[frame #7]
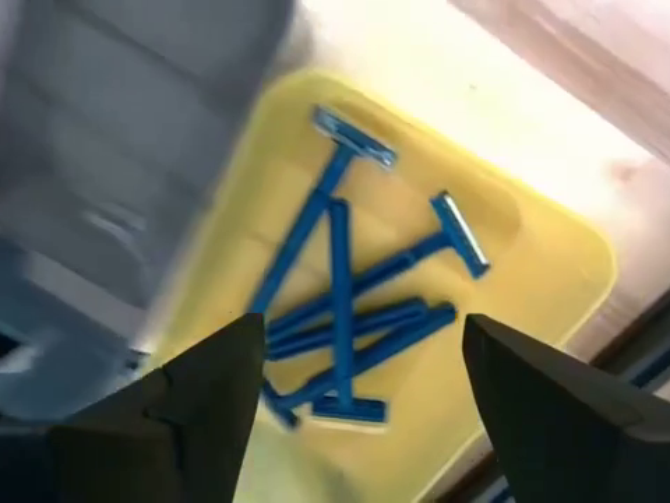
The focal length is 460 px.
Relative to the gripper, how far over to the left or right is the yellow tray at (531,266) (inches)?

Right by 3.5 inches.

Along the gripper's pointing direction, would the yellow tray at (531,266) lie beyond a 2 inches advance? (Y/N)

Y.

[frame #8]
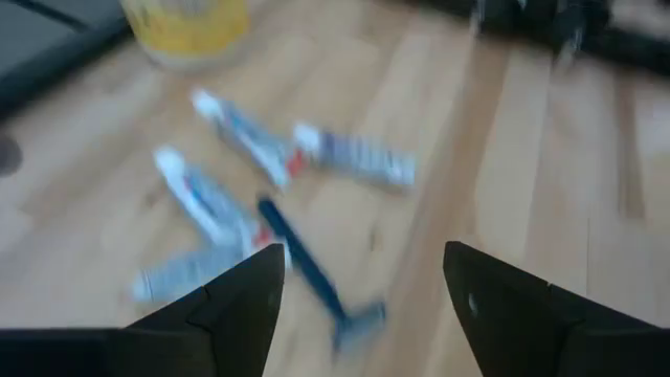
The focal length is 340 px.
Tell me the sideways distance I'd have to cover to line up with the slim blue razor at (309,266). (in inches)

Left by 1.1 inches.

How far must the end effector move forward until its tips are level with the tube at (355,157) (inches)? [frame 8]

6.1 inches.

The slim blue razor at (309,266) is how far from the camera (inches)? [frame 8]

8.7 inches.

